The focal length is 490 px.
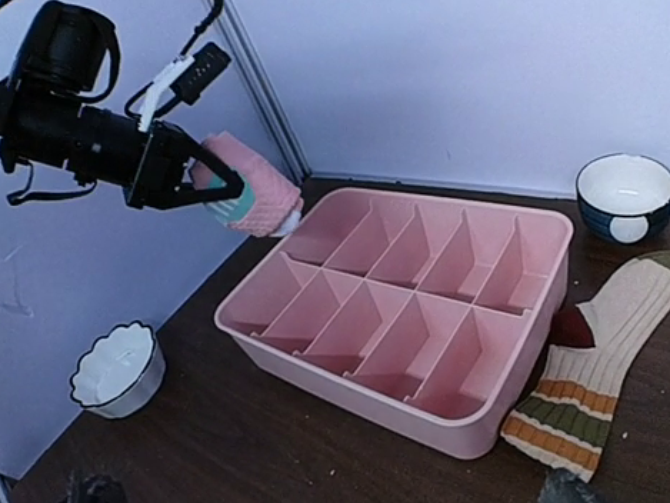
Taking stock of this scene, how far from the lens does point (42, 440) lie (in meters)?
0.593

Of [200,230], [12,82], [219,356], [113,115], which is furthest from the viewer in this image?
[200,230]

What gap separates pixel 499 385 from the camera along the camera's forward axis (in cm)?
31.8

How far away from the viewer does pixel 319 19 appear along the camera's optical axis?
0.637 metres

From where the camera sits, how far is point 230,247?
0.810 meters

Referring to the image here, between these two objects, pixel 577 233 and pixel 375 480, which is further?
pixel 577 233

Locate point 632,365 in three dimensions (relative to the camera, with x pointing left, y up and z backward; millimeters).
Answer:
(-262, -100, -365)

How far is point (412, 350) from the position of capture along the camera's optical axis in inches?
17.90

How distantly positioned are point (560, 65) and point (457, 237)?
234mm

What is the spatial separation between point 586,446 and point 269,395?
12.53 inches

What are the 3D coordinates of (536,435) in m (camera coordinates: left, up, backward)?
(-0.155, -0.140, -0.332)

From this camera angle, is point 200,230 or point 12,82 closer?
point 12,82

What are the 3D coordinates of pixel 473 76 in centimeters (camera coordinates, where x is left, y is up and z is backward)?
(-17.4, 21.8, -56.2)

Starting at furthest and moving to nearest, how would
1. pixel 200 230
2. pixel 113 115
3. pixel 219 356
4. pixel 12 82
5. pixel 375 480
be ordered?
pixel 200 230 > pixel 219 356 > pixel 375 480 > pixel 113 115 > pixel 12 82

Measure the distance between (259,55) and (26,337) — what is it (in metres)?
0.569

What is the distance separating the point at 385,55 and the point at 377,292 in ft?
1.100

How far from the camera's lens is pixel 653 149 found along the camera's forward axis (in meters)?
0.467

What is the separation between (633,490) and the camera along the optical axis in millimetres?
286

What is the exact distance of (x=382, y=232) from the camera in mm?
580

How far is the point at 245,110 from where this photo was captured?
796mm

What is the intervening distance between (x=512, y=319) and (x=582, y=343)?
3.32 inches

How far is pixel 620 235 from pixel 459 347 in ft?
0.697

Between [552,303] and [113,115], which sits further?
[552,303]
